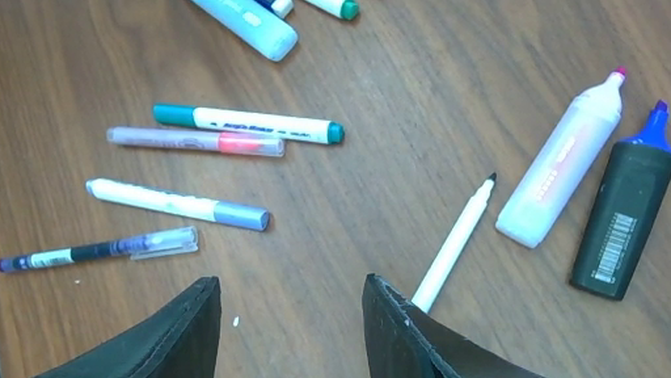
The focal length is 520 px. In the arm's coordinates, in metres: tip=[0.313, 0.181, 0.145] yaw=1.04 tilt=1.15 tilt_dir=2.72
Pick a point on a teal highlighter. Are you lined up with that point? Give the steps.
Teal highlighter: pixel (262, 30)
Where the gripper would land if lowered straight down: (355, 321)
Error right in the image ≈ -0.048 m
Error up in the image ≈ 0.173 m
Image right, in the arm's axes = (cos(yaw), sin(yaw)) = (cos(1.04), sin(1.04)) = (0.506, 0.862)
Image up, in the arm's axes = (-sin(yaw), cos(yaw)) = (-0.862, 0.506)
Move = error right × image right + error up × image up = -0.048 × (0.506, 0.862) + 0.173 × (-0.862, 0.506) = (-0.173, 0.046) m
Target = tip + move = (0.313, 0.181) + (-0.173, 0.046) = (0.140, 0.227) m
Distance to move = √((-0.173)² + 0.046²) = 0.179 m
Lined up (within 0.02 m)? 0.179 ≥ 0.02, so no
